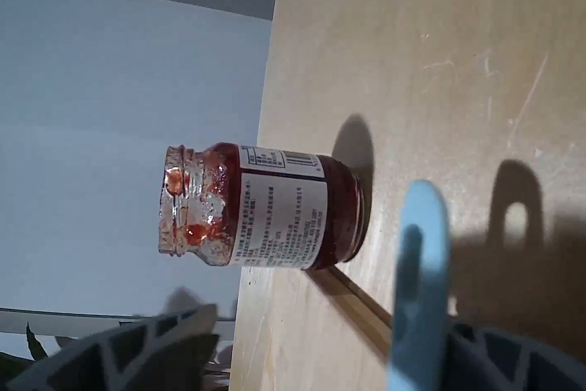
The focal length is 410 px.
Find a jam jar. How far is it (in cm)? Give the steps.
Pixel: (235, 204)
Opposite edges: (160, 202), (364, 209)
Apparent span = √((364 - 160)² + (209 - 202)²) = 204 px
True span ≈ 8.9 cm
Depth = focal length · true span / apparent span = 410 · 8.9 / 204 = 17.9 cm
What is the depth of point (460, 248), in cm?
12.6
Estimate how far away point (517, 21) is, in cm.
10.9
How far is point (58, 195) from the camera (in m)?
1.561
